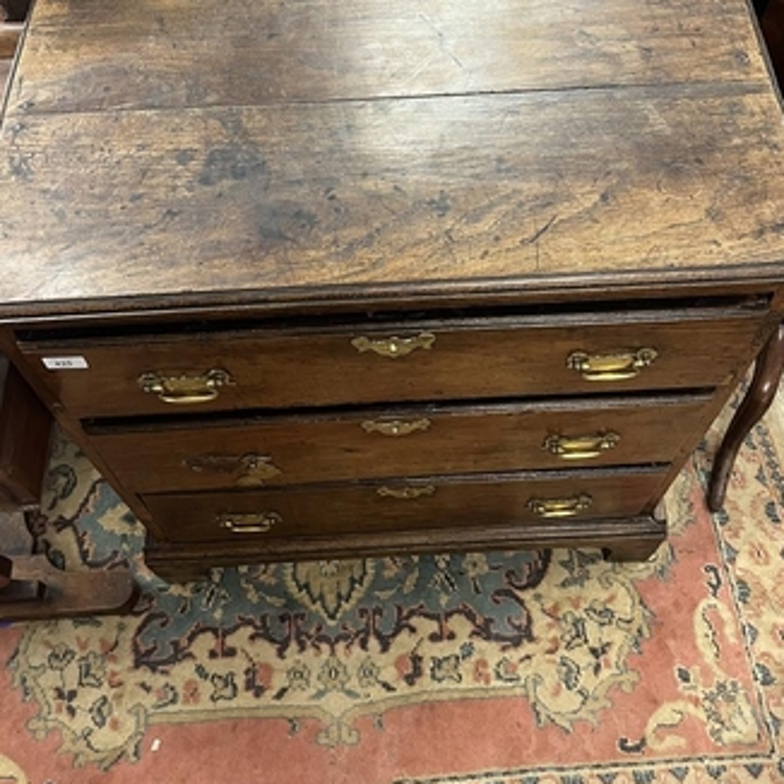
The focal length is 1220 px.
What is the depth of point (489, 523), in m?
1.865
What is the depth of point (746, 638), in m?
1.931
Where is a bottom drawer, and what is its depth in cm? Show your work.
Location: (407, 506)
Edges: (152, 520), (662, 491)
Apparent size = sqrt((662 - 152)**2 + (520 - 491)**2) = 511 px
Real size ~ 74.4 cm
Distance from the camera = focal length * real size / apparent size = 1220 * 74.4 / 511 = 177.6 cm
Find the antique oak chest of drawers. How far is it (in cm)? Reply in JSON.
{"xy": [390, 234], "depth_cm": 131.8}
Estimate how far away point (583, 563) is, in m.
2.006
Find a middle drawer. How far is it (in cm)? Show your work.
Location: (395, 443)
Edges: (97, 453), (708, 419)
Apparent size = sqrt((708 - 97)**2 + (453 - 419)**2) = 612 px
Real size ~ 79.5 cm
Distance from the camera = focal length * real size / apparent size = 1220 * 79.5 / 612 = 158.5 cm
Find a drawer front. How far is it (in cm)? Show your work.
Location: (398, 366)
Edges: (44, 381), (751, 345)
Apparent size = sqrt((751 - 44)**2 + (381 - 345)**2) = 708 px
Real size ~ 82.1 cm
Distance from the camera = focal length * real size / apparent size = 1220 * 82.1 / 708 = 141.5 cm
